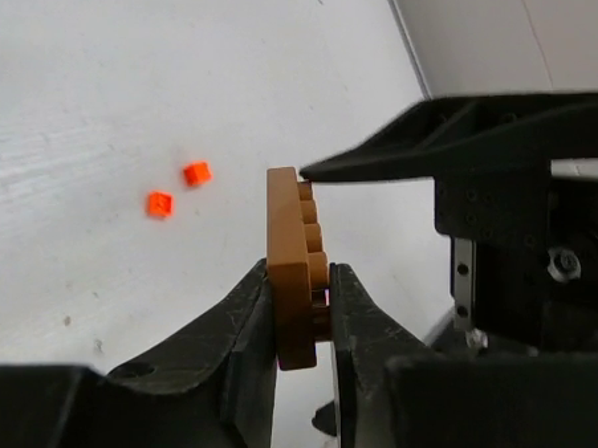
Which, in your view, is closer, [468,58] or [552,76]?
[552,76]

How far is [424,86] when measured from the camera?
77.0 centimetres

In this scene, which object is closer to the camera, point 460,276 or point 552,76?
point 460,276

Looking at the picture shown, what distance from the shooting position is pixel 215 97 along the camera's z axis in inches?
18.24

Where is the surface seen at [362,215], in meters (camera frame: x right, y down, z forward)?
(0.072, -0.010, 0.580)

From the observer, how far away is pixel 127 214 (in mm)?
383

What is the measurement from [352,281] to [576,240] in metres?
0.118

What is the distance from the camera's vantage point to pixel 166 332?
0.386 m

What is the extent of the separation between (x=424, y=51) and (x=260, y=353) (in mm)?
783

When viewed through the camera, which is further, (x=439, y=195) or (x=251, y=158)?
(x=251, y=158)

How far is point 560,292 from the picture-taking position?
0.653 feet

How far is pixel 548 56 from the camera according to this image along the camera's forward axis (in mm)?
691

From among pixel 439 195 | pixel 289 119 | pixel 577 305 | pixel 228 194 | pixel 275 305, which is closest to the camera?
pixel 275 305

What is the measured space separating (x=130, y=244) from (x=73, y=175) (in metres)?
0.061

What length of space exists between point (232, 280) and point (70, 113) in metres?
0.177

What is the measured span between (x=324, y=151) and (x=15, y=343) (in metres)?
0.343

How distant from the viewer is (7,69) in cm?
34.3

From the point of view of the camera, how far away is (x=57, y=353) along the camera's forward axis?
331 millimetres

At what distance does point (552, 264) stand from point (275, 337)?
132 mm

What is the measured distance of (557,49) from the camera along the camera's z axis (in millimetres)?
681

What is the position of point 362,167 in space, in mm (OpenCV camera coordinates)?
(20, -18, 165)

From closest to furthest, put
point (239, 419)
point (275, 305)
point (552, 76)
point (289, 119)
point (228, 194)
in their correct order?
1. point (239, 419)
2. point (275, 305)
3. point (228, 194)
4. point (289, 119)
5. point (552, 76)

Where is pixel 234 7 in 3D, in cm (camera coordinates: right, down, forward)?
(-6.3, -21.0, 50.1)
